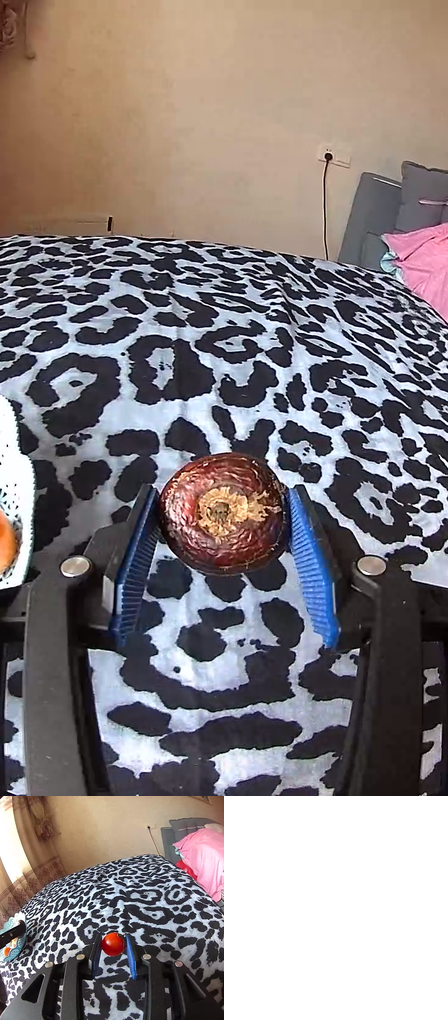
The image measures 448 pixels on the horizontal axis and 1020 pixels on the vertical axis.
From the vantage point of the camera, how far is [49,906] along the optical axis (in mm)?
354

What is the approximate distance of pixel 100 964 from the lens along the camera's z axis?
0.523 feet

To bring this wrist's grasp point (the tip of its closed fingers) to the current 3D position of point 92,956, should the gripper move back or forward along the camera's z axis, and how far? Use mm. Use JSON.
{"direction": "back", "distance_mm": 49}

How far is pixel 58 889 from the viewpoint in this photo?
0.45m

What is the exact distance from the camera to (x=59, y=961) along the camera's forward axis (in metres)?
0.18

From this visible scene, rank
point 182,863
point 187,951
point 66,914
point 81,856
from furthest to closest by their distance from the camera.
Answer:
point 81,856 > point 182,863 > point 66,914 > point 187,951

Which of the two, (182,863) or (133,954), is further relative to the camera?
(182,863)

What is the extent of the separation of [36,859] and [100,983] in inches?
57.55

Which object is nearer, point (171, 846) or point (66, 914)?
point (66, 914)

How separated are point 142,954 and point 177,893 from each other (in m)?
0.21

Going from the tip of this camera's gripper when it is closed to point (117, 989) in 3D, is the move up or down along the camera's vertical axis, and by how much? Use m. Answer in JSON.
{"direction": "down", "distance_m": 0.079}

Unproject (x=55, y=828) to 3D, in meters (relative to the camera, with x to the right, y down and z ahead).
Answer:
(-0.914, -1.281, 1.160)

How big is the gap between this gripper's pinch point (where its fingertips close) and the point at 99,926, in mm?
99

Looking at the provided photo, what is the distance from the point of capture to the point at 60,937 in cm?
23.1

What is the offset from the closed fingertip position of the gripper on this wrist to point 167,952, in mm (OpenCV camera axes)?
(84, 31, 11)

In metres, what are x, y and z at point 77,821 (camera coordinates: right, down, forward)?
(-0.530, -1.319, 1.157)

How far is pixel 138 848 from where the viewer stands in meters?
1.43

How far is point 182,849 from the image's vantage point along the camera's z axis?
3.391ft

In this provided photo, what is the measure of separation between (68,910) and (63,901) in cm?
5.8

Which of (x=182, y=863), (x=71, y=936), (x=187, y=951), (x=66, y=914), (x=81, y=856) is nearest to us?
(x=187, y=951)

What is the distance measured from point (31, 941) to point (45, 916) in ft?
0.34

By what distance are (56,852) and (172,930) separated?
187.1 centimetres

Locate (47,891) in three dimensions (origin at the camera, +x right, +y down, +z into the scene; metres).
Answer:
(-0.353, -0.093, 0.502)

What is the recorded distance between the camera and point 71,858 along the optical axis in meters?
1.53

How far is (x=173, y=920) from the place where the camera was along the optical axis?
18.0 cm

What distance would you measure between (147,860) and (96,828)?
135.7cm

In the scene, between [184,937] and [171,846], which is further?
[171,846]
